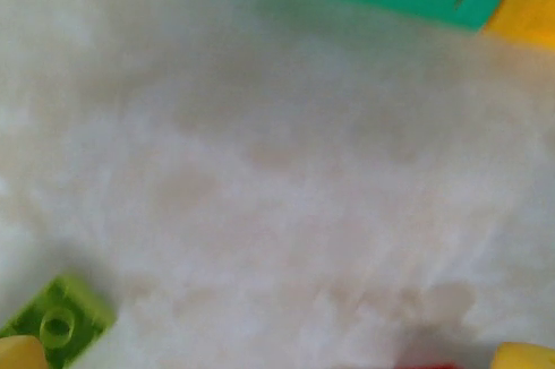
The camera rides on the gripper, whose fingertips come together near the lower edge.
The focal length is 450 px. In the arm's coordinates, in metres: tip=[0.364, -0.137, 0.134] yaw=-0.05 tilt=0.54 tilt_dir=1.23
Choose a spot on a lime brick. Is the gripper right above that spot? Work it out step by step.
Lime brick: pixel (56, 320)
Going straight down, the gripper lands at: (223, 288)
Gap right in the picture ≈ -0.071 m
Gap up in the picture ≈ -0.011 m
Picture right, in the arm's axes = (cos(yaw), sin(yaw)) = (cos(-0.05), sin(-0.05)) = (0.999, -0.050)
Picture up, in the arm's axes = (-sin(yaw), cos(yaw)) = (0.050, 0.999)
Move = gap right × picture right + gap up × picture up = -0.071 × (0.999, -0.050) + (-0.011) × (0.050, 0.999) = (-0.071, -0.007) m
Target = tip + move = (0.364, -0.137) + (-0.071, -0.007) = (0.293, -0.144) m
Distance to move = √((-0.071)² + (-0.007)²) = 0.071 m
Lined up (within 0.02 m)? 0.071 ≥ 0.02, so no
